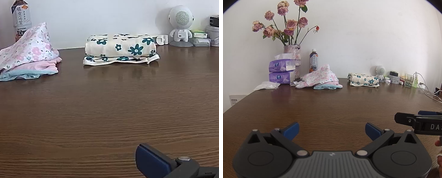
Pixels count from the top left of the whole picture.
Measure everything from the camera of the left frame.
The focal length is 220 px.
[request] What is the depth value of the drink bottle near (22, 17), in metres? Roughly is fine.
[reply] 0.66 metres
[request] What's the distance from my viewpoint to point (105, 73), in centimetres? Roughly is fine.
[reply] 47 centimetres
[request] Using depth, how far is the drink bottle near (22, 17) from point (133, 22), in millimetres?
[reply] 375 millimetres
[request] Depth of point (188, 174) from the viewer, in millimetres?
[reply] 79 millimetres
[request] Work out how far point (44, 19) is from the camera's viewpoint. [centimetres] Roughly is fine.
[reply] 74 centimetres
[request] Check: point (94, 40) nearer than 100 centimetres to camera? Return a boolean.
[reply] true
